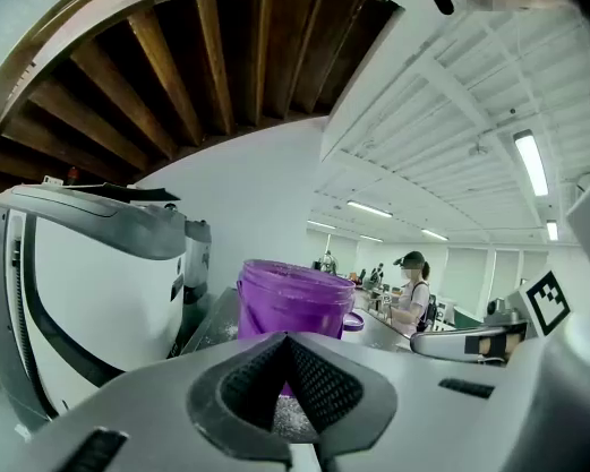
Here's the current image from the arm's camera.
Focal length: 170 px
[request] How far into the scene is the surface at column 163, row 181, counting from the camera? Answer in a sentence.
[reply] Its depth is about 1.29 m.
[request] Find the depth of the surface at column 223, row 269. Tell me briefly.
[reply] Approximately 1.45 m.
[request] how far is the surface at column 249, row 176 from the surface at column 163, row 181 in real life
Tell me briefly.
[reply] Straight line: 0.81 m.
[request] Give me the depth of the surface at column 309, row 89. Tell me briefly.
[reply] 1.28 m from the camera.
